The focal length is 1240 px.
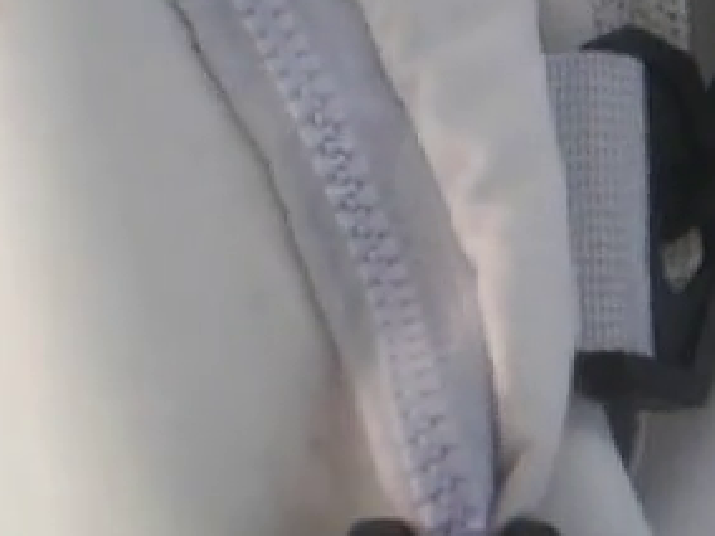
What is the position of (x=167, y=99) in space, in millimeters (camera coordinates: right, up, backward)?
(-21, 18, -137)

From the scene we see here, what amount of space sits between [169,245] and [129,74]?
0.02 metres

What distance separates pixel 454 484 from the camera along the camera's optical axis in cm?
11.6

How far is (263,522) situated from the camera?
13.4 cm

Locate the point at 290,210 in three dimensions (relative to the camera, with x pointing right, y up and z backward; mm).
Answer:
(-7, 6, -130)

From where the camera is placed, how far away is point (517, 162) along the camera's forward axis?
126mm

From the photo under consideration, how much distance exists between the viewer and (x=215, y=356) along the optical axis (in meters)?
0.14

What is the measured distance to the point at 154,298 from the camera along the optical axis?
137 mm

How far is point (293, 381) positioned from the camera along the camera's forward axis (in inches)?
5.23

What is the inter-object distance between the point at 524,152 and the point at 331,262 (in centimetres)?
2.3

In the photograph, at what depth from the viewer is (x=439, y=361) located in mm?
120

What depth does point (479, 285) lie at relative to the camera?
124mm

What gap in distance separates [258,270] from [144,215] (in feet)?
0.05

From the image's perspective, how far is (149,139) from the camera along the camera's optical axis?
0.14 meters

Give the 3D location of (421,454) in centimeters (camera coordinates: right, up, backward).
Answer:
(0.6, -1.8, -11.7)
